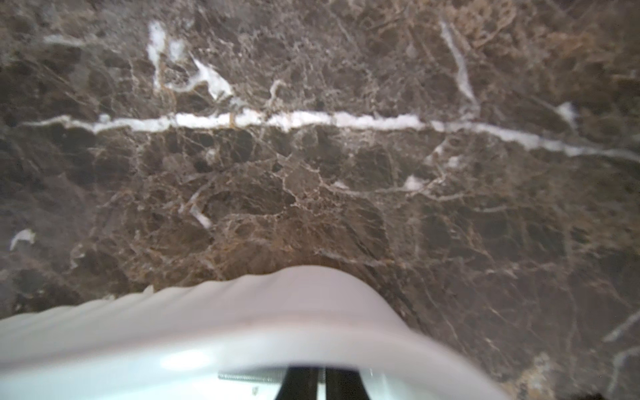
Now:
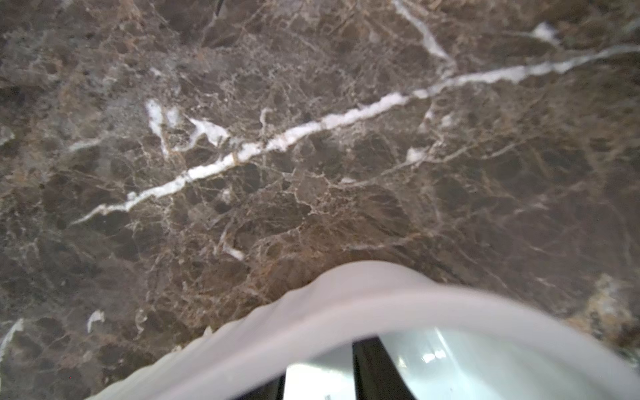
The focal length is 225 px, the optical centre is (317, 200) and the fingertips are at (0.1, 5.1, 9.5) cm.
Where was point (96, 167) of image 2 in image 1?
[71, 72]
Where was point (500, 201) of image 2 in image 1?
[477, 256]
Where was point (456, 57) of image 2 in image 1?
[482, 103]
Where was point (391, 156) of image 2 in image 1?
[390, 177]
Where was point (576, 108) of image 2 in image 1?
[570, 194]
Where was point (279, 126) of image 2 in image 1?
[288, 104]
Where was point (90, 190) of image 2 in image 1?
[56, 95]
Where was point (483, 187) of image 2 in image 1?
[466, 238]
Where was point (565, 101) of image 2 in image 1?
[563, 184]
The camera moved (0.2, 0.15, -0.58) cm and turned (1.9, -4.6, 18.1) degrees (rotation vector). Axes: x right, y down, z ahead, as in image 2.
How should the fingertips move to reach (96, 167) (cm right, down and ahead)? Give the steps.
Match in image 1: (71, 72)
Lens distortion: small
Without the rotation = (71, 72) rotated by (-1.9, 4.6, -18.1) degrees = (87, 163)
Shift in x = 87 - 96 = -9 px, too small to triangulate
Estimated depth ≈ 11.3 cm
Right of the camera = (x - centre x) × depth / focal length = (96 - 317) × 11.3 / 225 = -11.1 cm
Down from the camera = (y - centre y) × depth / focal length = (167 - 200) × 11.3 / 225 = -1.7 cm
From the fingertips = (right, down, depth) - fingertips = (-11.1, -1.7, 11.3) - (0.1, 5.1, 9.5) = (-11.2, -6.8, 1.8) cm
Between the fingers? no
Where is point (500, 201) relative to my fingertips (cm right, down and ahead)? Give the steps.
Match in image 1: (477, 256)
Lens distortion: small, but non-square pixels can throw off triangulation
Estimated depth ≈ 9.8 cm
Right of the camera = (x - centre x) × depth / focal length = (500 - 317) × 9.8 / 225 = 8.0 cm
Down from the camera = (y - centre y) × depth / focal length = (201 - 200) × 9.8 / 225 = 0.0 cm
From the fingertips = (right, down, depth) - fingertips = (8.0, 0.0, 9.8) - (0.1, 5.1, 9.5) = (7.9, -5.1, 0.3) cm
Between the fingers? no
